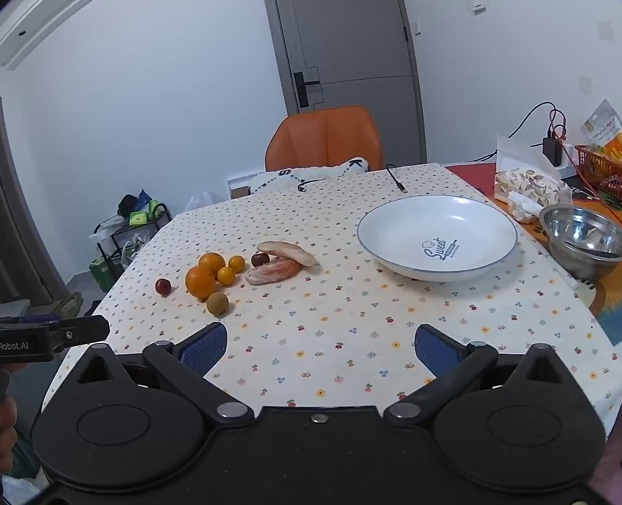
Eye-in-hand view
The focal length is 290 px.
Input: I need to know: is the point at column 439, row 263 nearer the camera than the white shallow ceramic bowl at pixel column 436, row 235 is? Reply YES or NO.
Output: YES
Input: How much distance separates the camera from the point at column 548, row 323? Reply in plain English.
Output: Depth: 21.3 cm.
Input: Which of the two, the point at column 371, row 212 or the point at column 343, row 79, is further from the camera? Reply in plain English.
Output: The more distant is the point at column 343, row 79.
